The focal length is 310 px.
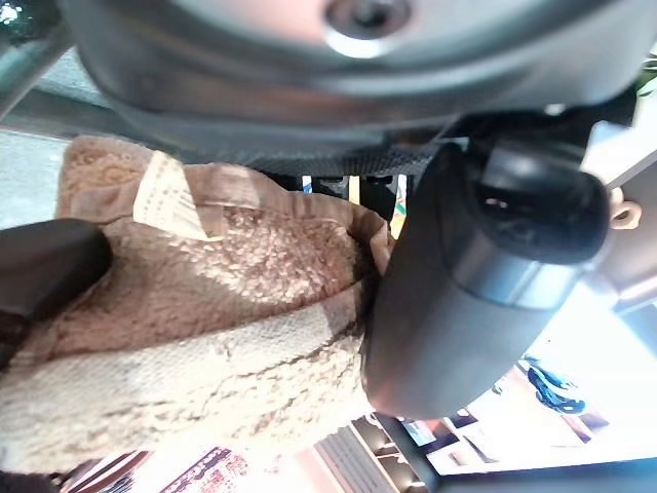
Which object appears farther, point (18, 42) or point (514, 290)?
point (18, 42)

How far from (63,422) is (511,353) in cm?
11.1

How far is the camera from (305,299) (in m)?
0.09

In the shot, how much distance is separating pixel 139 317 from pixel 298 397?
0.05 metres

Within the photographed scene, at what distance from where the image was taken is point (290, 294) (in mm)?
85

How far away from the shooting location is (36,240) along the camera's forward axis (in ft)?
0.26

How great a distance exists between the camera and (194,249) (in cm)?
9.1

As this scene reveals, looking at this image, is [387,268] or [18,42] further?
[18,42]

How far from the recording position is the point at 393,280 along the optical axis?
7.8 centimetres

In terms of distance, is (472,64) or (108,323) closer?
(472,64)

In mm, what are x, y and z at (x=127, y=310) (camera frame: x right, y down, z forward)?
(-62, 14, 88)

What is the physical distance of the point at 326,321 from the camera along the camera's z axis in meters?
0.09

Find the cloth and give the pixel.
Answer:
(204, 339)

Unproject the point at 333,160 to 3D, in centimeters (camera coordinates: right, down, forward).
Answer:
(-0.3, -2.4, 7.4)

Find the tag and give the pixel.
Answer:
(163, 194)

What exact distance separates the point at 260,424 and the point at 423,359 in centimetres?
5.2

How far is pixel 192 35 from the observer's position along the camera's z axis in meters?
0.05

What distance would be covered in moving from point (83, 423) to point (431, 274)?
0.313 ft

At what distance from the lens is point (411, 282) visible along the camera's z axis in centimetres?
7.2
